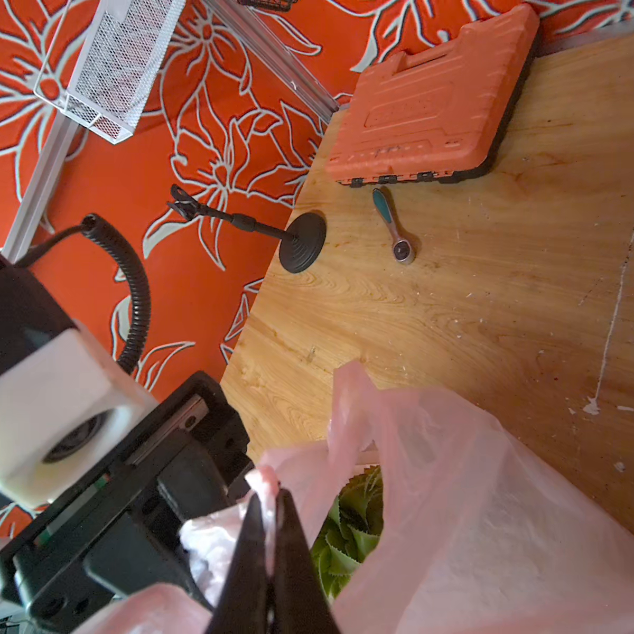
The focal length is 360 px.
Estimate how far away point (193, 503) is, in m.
0.139
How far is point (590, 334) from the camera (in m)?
0.322
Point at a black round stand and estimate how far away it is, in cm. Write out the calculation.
Location: (299, 249)
Endpoints: (289, 271), (315, 214)
Apparent size = √((315 − 289)² + (271 − 214)²) = 63 px
Real size ≈ 11.4 cm
Distance = focal length × real size ÷ apparent size = 360 × 11.4 ÷ 63 = 65.1 cm
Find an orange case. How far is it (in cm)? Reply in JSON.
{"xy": [432, 102], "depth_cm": 48.0}
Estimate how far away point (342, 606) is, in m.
0.202
